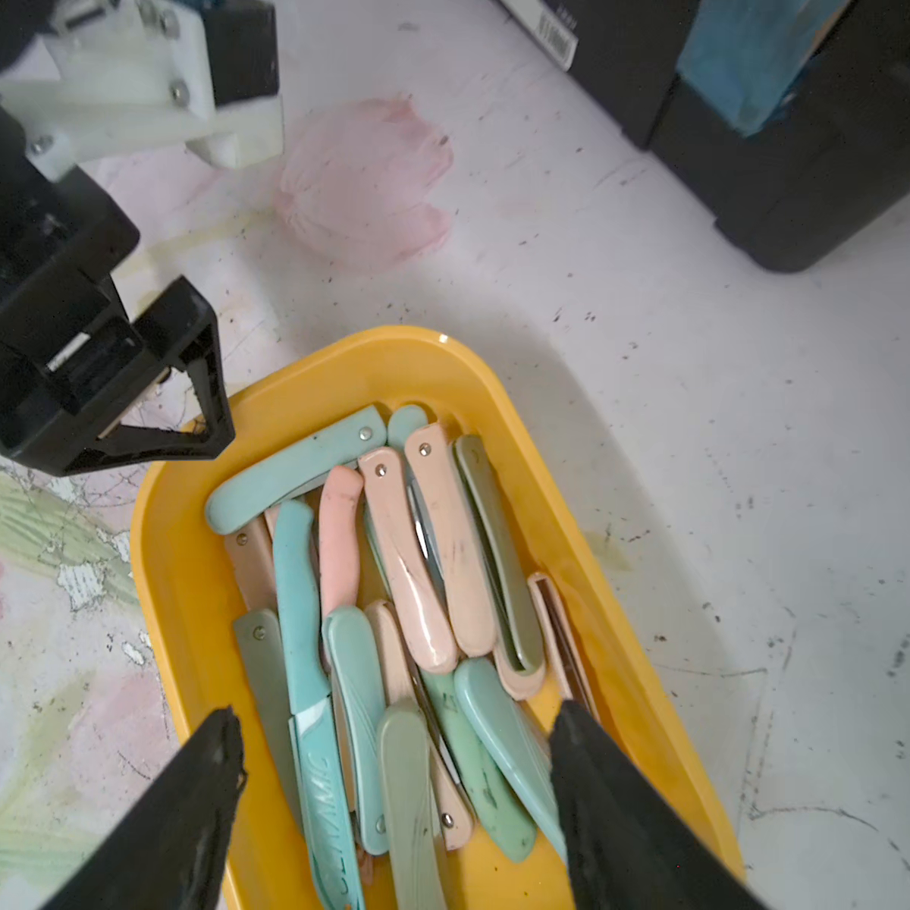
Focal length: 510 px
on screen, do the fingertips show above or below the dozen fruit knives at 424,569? below
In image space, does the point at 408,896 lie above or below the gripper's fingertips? below
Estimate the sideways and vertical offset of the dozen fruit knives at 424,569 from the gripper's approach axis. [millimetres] right by 14 mm and down by 59 mm
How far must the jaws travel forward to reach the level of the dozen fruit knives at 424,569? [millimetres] ~119 mm
